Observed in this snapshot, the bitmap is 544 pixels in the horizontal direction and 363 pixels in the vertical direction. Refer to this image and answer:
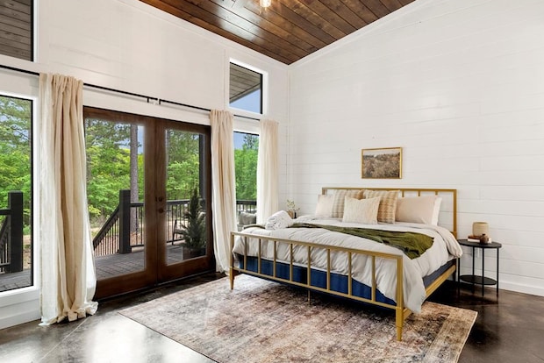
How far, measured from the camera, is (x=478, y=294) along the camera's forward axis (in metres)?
3.71

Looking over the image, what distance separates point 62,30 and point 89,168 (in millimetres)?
1319

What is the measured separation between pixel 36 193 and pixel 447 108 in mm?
4697

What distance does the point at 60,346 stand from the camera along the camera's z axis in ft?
8.19

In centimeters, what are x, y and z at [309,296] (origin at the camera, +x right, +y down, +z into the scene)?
(37, 115, 333)

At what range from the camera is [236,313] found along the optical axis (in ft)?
10.1

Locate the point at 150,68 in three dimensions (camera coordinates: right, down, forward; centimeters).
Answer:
(-140, -130, 385)

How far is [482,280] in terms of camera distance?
3.74 metres

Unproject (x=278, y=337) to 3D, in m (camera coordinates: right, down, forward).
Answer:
(0.05, 1.22, 2.63)

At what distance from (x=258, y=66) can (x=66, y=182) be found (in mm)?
3325

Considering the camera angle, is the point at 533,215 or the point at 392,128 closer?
the point at 533,215

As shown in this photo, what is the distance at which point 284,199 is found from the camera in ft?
19.2

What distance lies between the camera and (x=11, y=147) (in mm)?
2953

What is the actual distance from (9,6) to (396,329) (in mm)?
4283

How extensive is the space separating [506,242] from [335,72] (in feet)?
11.0

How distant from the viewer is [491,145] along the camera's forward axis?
3.98m

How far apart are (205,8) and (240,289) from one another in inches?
130

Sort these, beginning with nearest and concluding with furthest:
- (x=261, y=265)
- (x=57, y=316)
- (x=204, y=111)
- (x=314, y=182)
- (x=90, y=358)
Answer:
(x=90, y=358)
(x=57, y=316)
(x=261, y=265)
(x=204, y=111)
(x=314, y=182)

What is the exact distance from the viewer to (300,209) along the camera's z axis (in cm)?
579

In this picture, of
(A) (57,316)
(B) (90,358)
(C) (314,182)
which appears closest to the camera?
(B) (90,358)

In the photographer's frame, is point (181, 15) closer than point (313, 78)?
Yes

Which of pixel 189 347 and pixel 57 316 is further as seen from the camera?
pixel 57 316

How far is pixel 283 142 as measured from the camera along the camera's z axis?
5828 millimetres
